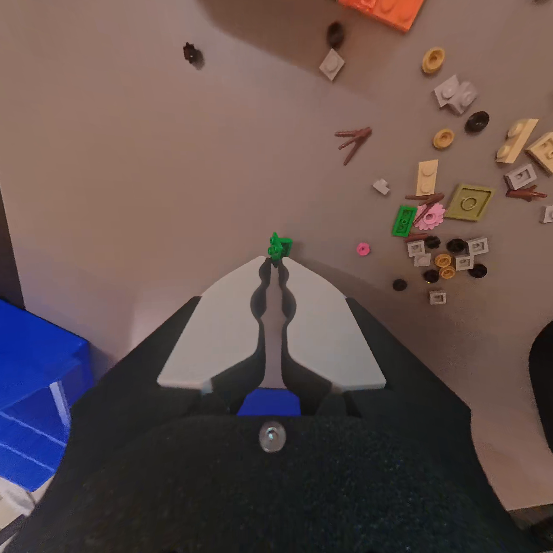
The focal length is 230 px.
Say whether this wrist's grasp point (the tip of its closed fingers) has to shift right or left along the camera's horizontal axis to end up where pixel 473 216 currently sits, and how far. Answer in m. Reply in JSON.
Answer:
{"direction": "right", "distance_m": 0.102}

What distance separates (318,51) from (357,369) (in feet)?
0.442

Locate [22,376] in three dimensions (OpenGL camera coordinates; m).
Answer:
(-0.244, -0.096, -0.223)

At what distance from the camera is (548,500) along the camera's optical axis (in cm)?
20.9

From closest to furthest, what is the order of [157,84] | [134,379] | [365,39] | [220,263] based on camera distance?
[134,379]
[365,39]
[157,84]
[220,263]

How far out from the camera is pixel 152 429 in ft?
0.174

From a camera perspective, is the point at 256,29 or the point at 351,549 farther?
the point at 256,29

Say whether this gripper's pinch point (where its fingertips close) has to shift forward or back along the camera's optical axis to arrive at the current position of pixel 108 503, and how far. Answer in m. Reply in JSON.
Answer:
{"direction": "back", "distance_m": 0.104}

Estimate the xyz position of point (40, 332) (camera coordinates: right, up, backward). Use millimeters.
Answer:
(-269, -64, -265)

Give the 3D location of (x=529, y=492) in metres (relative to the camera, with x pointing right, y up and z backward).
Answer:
(0.229, -0.196, -0.211)

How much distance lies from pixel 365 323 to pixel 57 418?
0.497m

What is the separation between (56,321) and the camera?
27.7 centimetres

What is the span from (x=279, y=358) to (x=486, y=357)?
0.151m

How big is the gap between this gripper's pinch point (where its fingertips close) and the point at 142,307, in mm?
158

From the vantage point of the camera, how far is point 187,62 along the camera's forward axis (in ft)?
0.393

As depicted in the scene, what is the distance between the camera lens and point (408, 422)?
56mm

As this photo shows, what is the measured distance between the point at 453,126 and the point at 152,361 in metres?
0.155

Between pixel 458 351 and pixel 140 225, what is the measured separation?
248mm

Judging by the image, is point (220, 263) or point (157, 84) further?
point (220, 263)

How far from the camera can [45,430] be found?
33.8 centimetres

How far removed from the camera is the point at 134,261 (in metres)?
0.198

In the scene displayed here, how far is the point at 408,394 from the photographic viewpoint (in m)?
0.062

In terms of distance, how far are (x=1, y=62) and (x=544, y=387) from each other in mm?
395

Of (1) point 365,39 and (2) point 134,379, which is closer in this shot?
(2) point 134,379

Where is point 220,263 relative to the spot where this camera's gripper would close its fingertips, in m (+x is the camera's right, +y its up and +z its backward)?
(-0.041, 0.001, -0.033)

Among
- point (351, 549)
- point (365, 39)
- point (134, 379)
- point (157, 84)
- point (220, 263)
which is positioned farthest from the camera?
point (220, 263)

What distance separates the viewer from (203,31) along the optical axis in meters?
0.112
